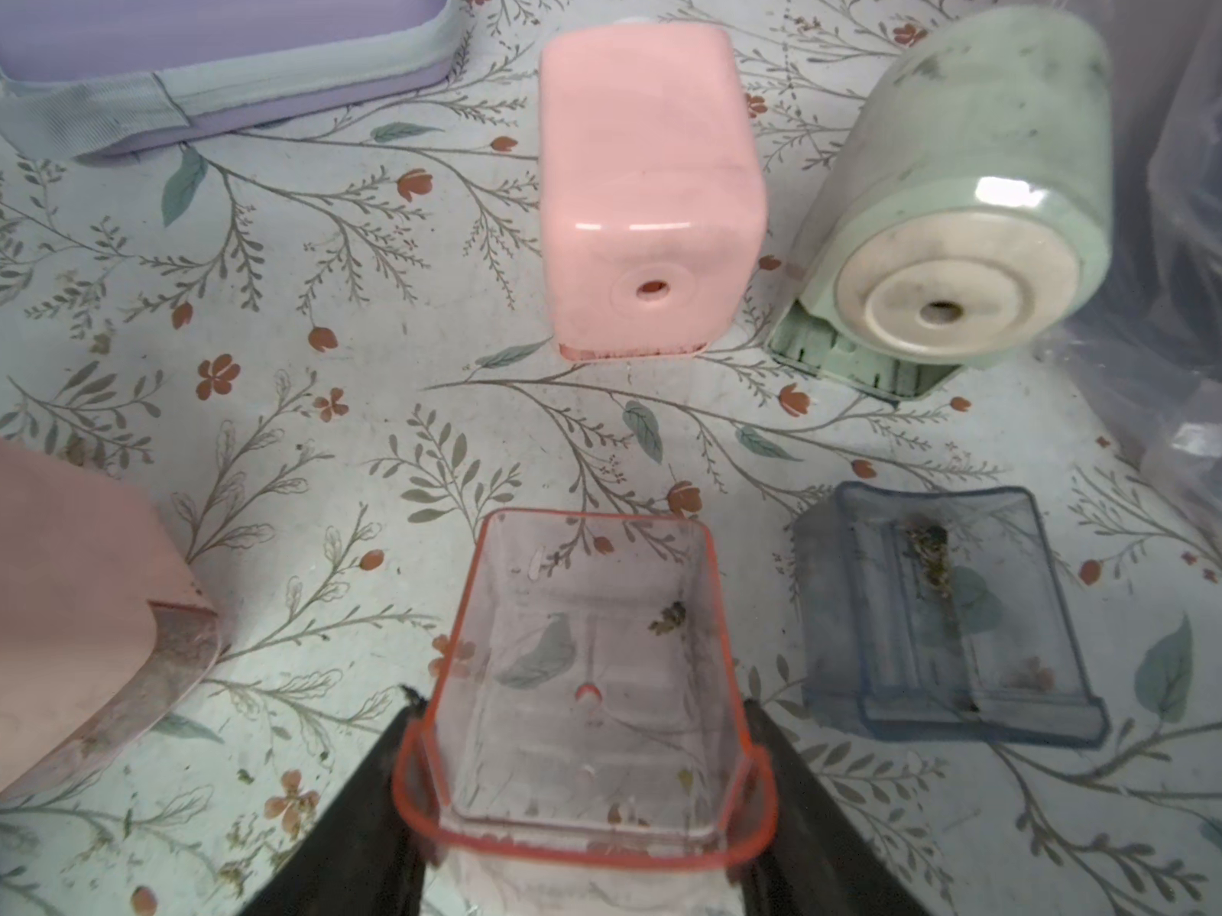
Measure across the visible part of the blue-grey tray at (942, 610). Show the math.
Real span ≈ 7.2 cm
Opposite edges: (950, 739), (954, 492)
Span in the image = √((954 - 950)² + (739 - 492)²) = 247 px
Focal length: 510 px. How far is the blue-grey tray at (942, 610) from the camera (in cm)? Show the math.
Depth = focal length × real span / span in the image = 510 × 7.2 / 247 = 14.9 cm
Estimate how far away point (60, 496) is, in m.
0.127
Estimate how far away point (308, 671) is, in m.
0.158
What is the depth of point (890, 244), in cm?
11.6
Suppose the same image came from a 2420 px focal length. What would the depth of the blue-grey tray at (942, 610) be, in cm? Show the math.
Depth = focal length × real span / span in the image = 2420 × 7.2 / 247 = 70.5 cm
